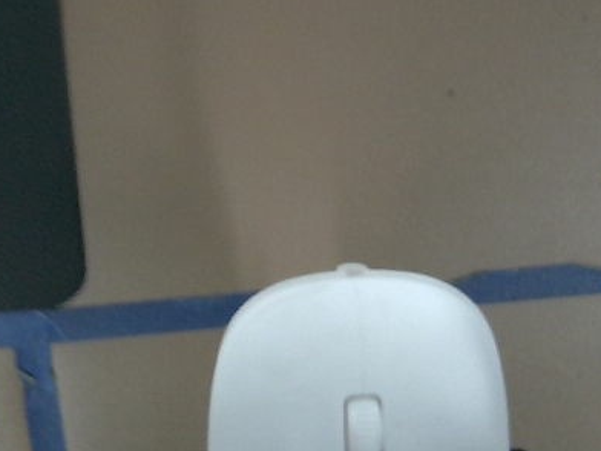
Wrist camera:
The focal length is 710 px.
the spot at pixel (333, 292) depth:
5.4 in
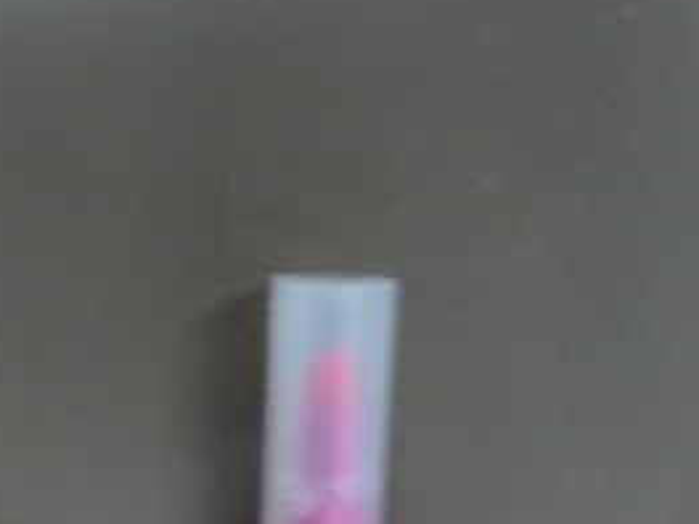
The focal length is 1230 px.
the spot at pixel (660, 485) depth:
6.3 in
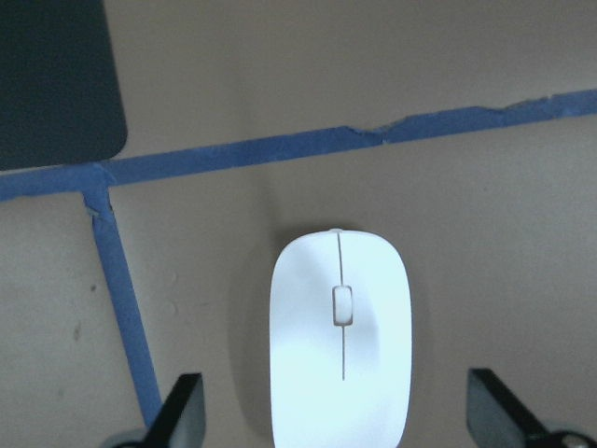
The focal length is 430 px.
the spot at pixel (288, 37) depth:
6.4 in
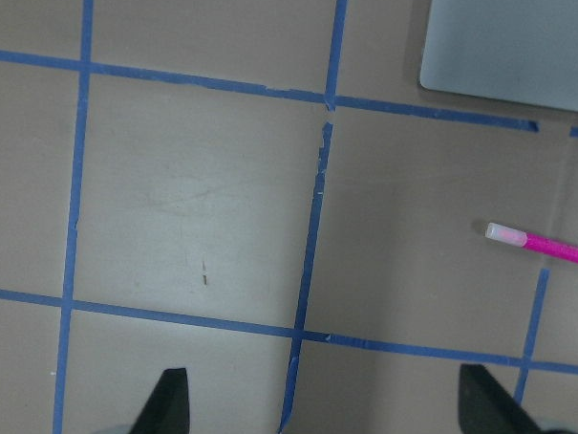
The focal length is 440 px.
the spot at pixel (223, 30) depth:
16.6 in
